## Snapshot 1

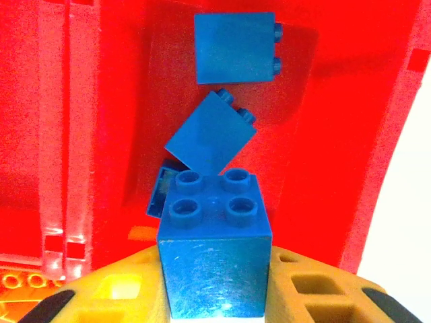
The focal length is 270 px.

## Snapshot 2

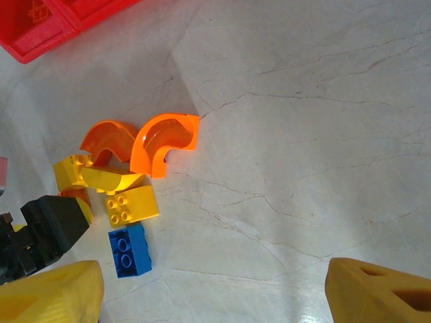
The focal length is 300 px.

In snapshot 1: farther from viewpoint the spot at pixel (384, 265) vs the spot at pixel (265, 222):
The spot at pixel (384, 265).
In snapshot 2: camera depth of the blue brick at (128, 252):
299 millimetres.
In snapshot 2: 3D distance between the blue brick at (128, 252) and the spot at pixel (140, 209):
46 millimetres.
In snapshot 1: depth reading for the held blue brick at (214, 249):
71 millimetres.
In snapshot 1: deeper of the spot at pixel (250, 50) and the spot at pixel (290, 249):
The spot at pixel (290, 249).
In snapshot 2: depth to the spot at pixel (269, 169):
242 millimetres.
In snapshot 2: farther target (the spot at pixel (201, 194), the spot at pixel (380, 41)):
The spot at pixel (201, 194).
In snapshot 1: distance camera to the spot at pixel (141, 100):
156 millimetres.
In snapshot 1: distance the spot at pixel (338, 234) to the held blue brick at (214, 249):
70 millimetres.
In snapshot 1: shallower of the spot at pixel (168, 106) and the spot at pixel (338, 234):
The spot at pixel (338, 234).
